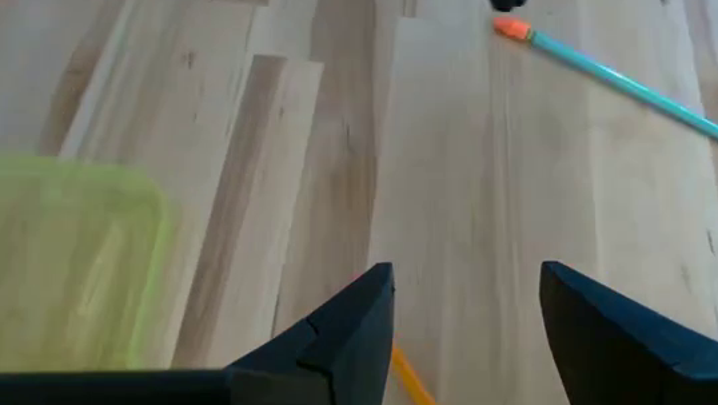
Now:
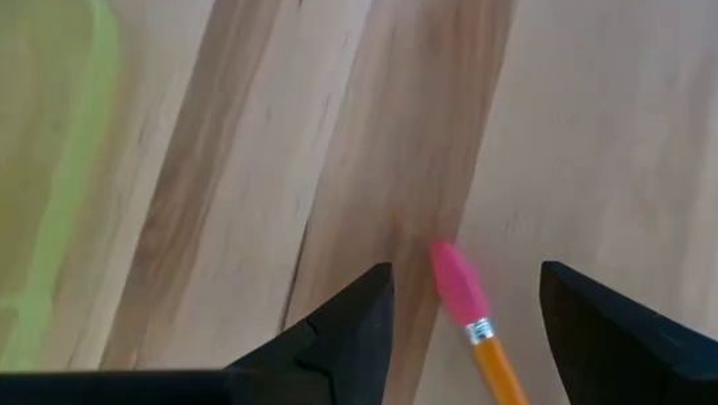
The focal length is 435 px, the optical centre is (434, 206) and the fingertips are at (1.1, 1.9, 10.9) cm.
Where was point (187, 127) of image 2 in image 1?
[207, 253]
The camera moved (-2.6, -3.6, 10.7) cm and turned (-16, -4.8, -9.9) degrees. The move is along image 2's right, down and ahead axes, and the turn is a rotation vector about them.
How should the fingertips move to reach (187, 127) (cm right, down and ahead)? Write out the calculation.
In image 1: (207, 253)
Lens distortion: small
Corrected for the turn = (207, 253) rotated by (16, 4.8, 9.9) degrees = (253, 95)
Parallax in x = 253 - 187 = 66 px
Pixels from centre = 253 - 434 = -181 px
Depth = (focal length · move right - pixels from centre · move ahead) / parallax = (435 · (-2.6) - (-181) · 10.7) / 66 = (-1131 - (-1936.7)) / 66 = 805.7 / 66 = 12.2 cm
Right of the camera = (x - centre x) · depth / focal length = (187 - 434) · 12.2 / 435 = -6.9 cm
Down from the camera = (y - centre y) · depth / focal length = (127 - 206) · 12.2 / 435 = -2.2 cm
From the fingertips = (right, down, depth) - fingertips = (-6.9, -2.2, 12.2) - (1.1, 1.9, 10.9) = (-8.0, -4.1, 1.3) cm
If I closed now, would that point be between the fingertips? no
